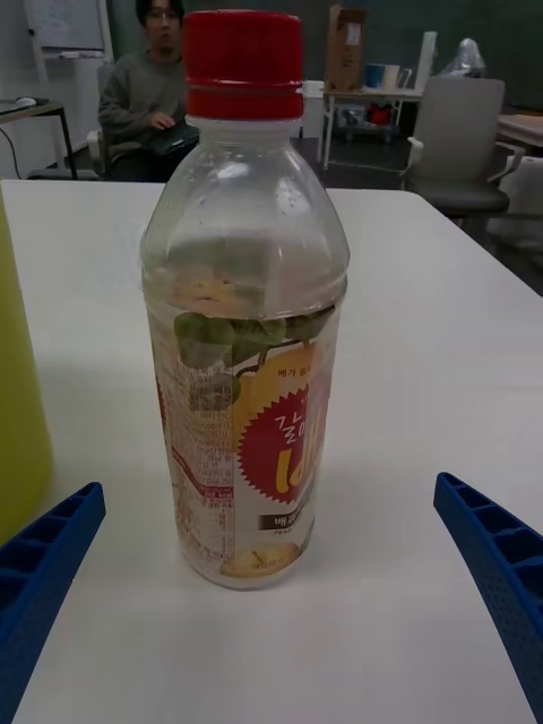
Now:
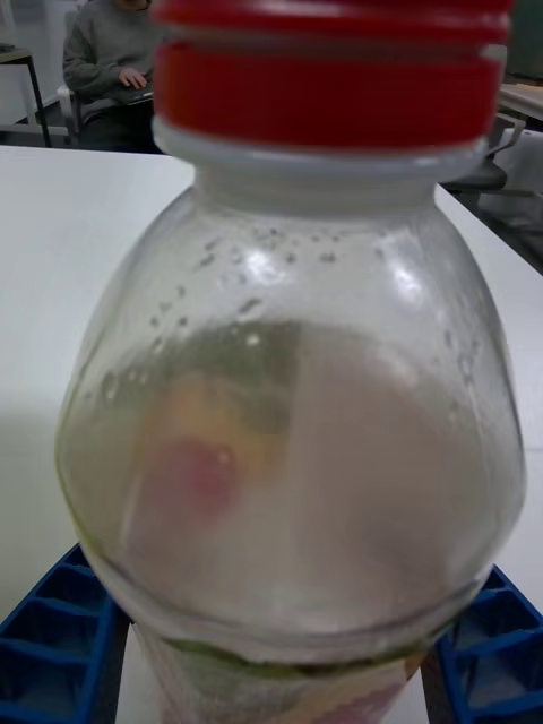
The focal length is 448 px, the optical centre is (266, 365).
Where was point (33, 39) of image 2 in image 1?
[65, 93]
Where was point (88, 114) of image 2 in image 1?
[116, 154]
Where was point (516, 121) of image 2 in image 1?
[516, 149]
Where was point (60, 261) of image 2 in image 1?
[99, 264]
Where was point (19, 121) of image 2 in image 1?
[50, 166]
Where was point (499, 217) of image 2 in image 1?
[507, 240]
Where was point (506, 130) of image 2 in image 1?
[508, 158]
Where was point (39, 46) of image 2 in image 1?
[70, 99]
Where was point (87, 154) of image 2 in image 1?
[118, 184]
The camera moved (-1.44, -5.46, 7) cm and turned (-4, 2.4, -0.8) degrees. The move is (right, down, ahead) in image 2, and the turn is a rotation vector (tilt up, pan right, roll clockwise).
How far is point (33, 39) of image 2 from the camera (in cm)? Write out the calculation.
Same point in image 1: (65, 93)
Lens distortion: too large to triangulate
Estimated depth: about 348.0 cm
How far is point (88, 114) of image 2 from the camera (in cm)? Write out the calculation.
Same point in image 1: (116, 154)
Lens distortion: small
Without the rotation = (116, 154) rotated by (4, -2.4, 0.8) degrees = (92, 108)
Parallax in y = 108 - 114 = -6 px, too small to triangulate
Estimated depth: about 172.5 cm
